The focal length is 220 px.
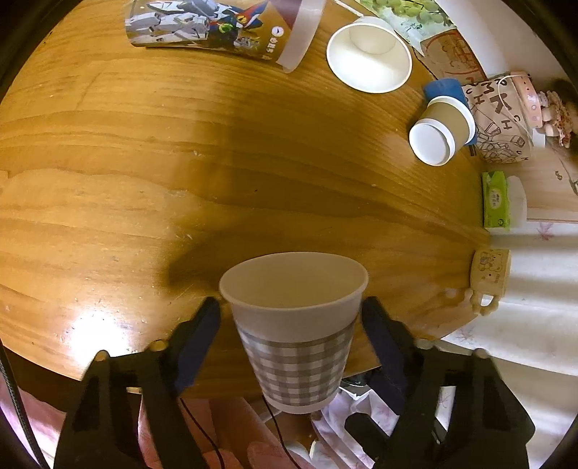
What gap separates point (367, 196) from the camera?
17.7 centimetres

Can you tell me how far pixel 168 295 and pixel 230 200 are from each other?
6.8cm

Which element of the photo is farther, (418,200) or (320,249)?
(418,200)

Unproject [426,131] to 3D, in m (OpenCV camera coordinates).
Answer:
(0.142, -0.114, 0.178)

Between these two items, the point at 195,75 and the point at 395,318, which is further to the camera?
the point at 395,318

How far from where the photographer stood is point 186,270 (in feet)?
0.390

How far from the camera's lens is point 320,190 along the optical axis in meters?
0.156

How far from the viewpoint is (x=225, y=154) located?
0.125 metres

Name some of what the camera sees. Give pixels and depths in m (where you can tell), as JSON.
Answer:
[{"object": "round wooden table", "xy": [180, 162], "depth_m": 0.113}, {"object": "white paper cup", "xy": [368, 54]}, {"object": "brown sleeved cup", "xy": [442, 130], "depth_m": 0.161}, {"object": "patterned bag", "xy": [500, 119]}, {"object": "green tissue pack", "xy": [497, 200]}, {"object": "printed plastic cup", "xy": [224, 25]}]

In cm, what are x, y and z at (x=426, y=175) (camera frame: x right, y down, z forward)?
(16.5, -8.0, 22.3)

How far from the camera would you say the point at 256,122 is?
13.1 centimetres

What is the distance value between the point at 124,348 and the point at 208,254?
0.285 ft

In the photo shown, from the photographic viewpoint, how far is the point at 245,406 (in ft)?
1.233

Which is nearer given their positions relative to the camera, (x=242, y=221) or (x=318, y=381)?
(x=318, y=381)

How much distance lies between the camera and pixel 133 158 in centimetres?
9.9

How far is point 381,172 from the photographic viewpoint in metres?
0.184

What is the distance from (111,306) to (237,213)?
0.099 m

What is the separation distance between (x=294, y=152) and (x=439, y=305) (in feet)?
0.940
